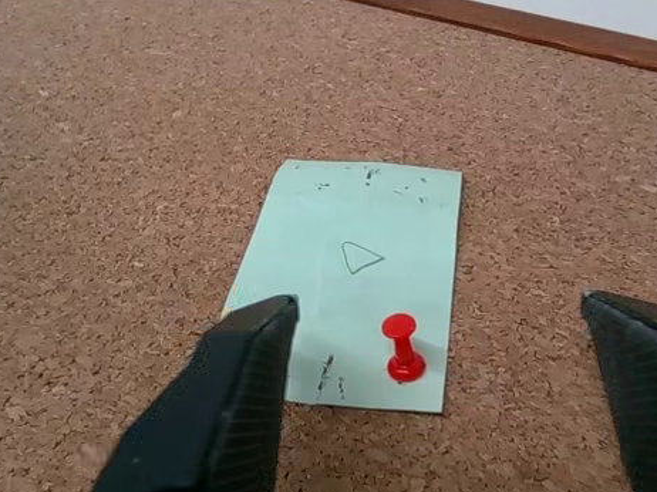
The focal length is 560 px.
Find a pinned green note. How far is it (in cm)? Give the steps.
Pixel: (350, 282)
Opposite edges: (236, 275), (454, 291)
Span in the image = sqrt((454 - 236)^2 + (291 - 275)^2) = 219 px
True span ≈ 5.1 cm
Distance from the camera = focal length * true span / span in the image = 560 * 5.1 / 219 = 13.0 cm
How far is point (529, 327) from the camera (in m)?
0.121
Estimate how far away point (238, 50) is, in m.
0.206
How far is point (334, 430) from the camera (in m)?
0.107
